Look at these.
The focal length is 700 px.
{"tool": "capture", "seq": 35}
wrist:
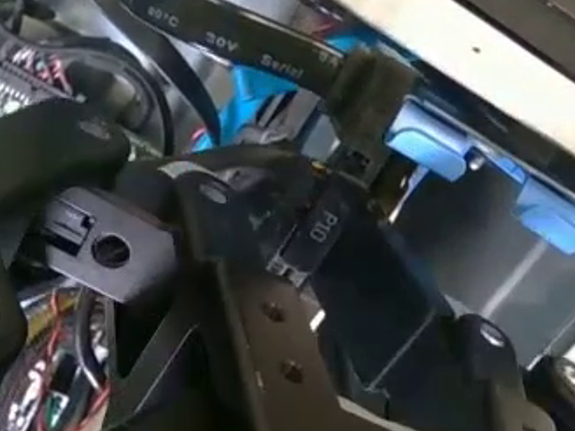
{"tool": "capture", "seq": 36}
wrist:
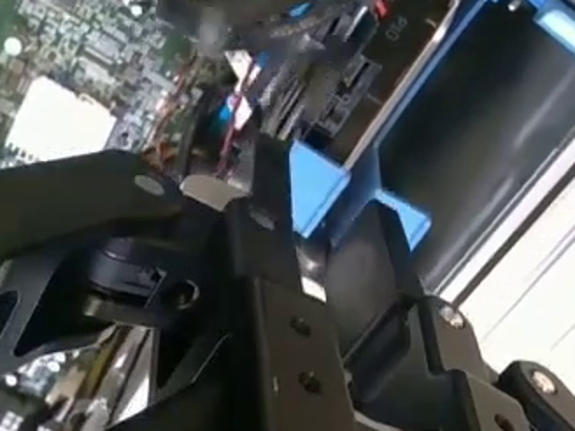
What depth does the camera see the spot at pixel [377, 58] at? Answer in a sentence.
The spot at pixel [377, 58] lies at roughly 0.201 m from the camera.
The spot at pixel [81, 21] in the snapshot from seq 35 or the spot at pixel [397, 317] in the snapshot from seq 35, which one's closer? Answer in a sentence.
Of the spot at pixel [397, 317] in the snapshot from seq 35 and the spot at pixel [81, 21] in the snapshot from seq 35, the one in front from the camera's view is the spot at pixel [397, 317] in the snapshot from seq 35.
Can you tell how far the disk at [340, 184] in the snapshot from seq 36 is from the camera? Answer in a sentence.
The distance from the camera to the disk at [340, 184] in the snapshot from seq 36 is 0.214 m.
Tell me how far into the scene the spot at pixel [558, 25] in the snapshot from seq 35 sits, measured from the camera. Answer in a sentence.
The spot at pixel [558, 25] in the snapshot from seq 35 has a depth from the camera of 0.118 m.
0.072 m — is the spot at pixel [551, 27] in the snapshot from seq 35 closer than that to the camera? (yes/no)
No
